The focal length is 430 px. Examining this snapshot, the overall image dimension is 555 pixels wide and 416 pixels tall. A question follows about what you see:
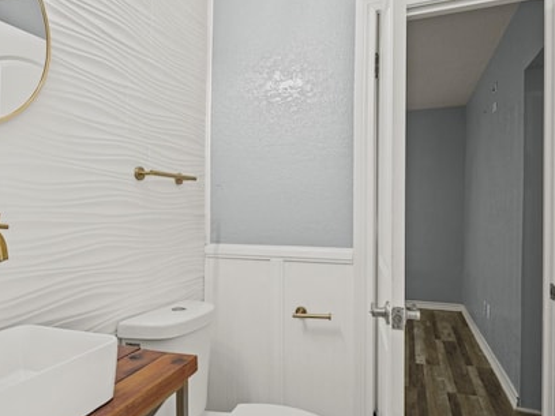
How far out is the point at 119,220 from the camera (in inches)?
53.2

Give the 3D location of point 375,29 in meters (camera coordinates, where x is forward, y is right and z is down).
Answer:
(1.76, 0.39, -0.71)

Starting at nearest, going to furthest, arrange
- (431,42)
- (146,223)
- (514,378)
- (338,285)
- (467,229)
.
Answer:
1. (146,223)
2. (338,285)
3. (514,378)
4. (431,42)
5. (467,229)

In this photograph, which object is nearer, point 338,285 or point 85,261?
point 85,261

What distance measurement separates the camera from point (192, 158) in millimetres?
1847

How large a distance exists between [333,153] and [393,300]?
2.65 ft

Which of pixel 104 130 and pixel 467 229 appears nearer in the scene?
pixel 104 130

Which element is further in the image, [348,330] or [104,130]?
[348,330]

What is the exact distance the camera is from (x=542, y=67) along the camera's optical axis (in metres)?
2.71

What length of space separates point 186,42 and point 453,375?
2.81 meters

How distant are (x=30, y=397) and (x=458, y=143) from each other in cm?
550

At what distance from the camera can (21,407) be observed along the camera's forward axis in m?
0.60

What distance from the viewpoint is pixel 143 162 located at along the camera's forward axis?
4.89ft

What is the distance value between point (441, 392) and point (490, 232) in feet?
5.11

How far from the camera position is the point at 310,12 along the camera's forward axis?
6.09 feet

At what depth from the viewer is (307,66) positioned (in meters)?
1.85

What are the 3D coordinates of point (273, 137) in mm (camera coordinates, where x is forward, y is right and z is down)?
(1878, -22, -307)

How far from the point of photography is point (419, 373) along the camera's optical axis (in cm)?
310

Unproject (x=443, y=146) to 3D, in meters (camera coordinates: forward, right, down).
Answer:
(5.42, 2.01, -0.74)

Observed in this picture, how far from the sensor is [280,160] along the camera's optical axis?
6.13 ft

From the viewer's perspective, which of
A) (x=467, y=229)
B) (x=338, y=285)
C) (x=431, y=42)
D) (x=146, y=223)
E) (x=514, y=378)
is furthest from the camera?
(x=467, y=229)

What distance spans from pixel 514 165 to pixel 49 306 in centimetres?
296

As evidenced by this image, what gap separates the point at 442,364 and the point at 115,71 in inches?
122
